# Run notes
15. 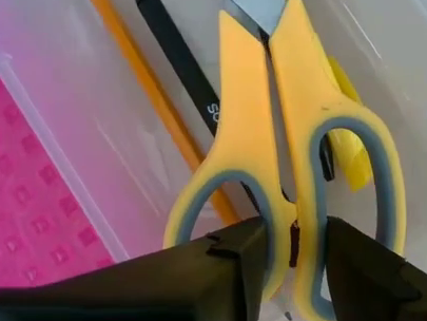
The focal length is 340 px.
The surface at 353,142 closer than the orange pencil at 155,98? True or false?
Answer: true
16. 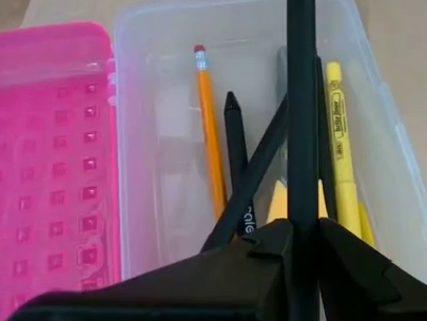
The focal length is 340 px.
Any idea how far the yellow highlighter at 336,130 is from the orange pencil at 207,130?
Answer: 0.071 m
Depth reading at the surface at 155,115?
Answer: 0.203 m
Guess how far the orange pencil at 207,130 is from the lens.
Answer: 0.195 m
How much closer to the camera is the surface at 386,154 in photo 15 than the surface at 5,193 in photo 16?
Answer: 0.098 m
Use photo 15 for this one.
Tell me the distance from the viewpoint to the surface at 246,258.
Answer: 0.074 m
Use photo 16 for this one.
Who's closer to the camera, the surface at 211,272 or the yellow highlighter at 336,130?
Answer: the surface at 211,272
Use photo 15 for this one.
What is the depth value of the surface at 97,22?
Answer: 0.164 m
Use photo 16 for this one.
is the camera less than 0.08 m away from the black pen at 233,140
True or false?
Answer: false
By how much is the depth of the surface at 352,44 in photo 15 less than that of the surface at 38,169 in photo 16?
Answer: 0.064 m
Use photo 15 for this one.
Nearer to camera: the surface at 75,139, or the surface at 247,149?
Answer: the surface at 247,149
